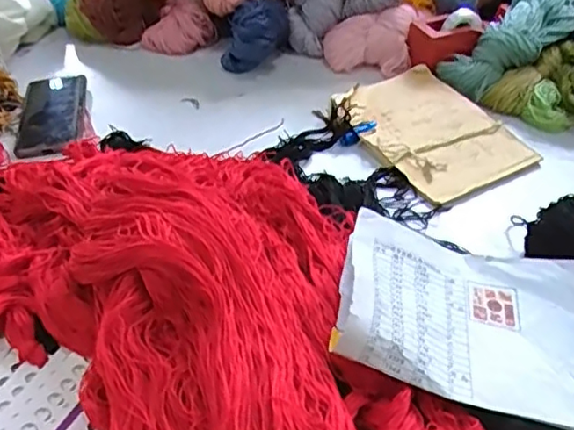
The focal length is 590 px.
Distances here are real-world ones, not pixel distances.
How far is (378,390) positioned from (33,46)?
2.530 feet

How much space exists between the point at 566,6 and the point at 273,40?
0.373 metres

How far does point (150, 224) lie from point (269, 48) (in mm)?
431

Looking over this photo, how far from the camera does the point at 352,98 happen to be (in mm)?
694

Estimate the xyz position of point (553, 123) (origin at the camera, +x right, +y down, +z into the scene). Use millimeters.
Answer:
(305, -105, 678)

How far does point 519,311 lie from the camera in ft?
1.529

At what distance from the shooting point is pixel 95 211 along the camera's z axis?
494 mm

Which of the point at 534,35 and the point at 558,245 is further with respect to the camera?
the point at 534,35

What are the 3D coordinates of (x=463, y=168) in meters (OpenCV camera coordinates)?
(0.188, -0.050, 0.630)

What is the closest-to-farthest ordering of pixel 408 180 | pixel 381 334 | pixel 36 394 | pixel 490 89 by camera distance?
1. pixel 381 334
2. pixel 36 394
3. pixel 408 180
4. pixel 490 89

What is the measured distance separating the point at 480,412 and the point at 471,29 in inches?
20.65

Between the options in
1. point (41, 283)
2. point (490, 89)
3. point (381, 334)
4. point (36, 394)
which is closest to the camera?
point (381, 334)

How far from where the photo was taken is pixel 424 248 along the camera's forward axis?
49.6 centimetres

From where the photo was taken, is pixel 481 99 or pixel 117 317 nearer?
pixel 117 317

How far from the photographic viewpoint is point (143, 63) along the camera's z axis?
84.5cm

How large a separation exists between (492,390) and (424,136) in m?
0.332

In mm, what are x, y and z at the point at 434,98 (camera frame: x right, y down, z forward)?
(179, -141, 715)

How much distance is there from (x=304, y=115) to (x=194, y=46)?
0.233m

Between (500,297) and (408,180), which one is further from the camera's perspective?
(408,180)

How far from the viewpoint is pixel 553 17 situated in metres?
0.738

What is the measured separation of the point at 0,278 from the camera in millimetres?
485

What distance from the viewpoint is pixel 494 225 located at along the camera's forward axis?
0.579 m

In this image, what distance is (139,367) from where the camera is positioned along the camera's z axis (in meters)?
0.399
